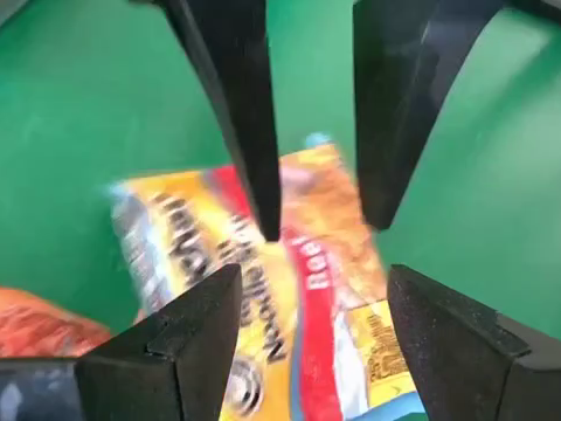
Camera-to-pixel (117, 28) range, in m? Leave out the unit.
0.234

Camera-to-pixel (390, 117) range, in m? Leave out the unit.
0.103

Camera-to-pixel (35, 167) range, in m? Leave out the unit.
0.181

